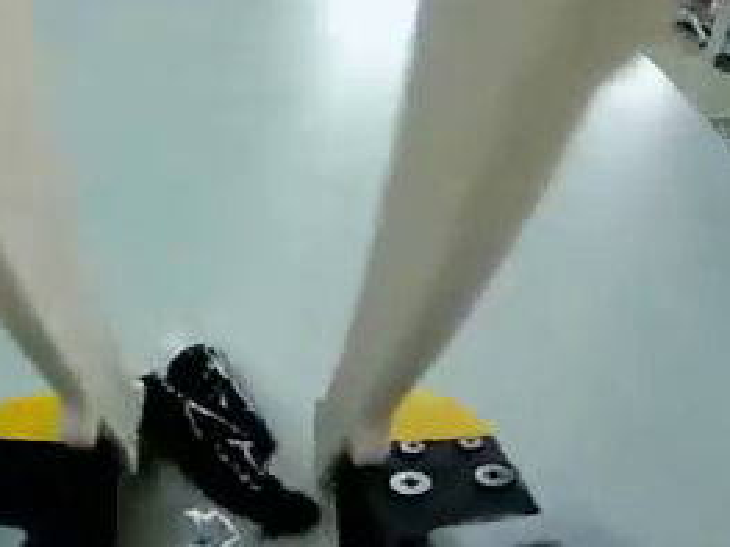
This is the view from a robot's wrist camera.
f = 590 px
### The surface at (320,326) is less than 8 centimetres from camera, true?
No

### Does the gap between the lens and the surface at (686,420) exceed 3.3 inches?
Yes

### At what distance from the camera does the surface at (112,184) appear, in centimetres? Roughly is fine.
20

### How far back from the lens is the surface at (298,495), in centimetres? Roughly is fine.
11

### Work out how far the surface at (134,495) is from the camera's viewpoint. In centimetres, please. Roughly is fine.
11

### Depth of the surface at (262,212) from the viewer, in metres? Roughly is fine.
0.20

